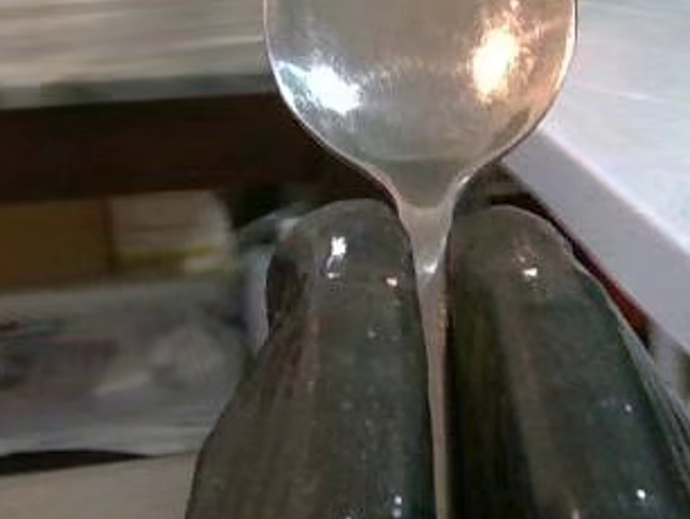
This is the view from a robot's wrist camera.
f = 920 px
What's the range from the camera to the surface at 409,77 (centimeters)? 11.4
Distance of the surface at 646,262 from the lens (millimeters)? 409
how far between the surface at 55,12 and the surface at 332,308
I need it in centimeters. 71.4
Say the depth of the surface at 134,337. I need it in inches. 42.9
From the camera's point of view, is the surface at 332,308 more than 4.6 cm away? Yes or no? yes
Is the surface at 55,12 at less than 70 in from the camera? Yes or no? yes
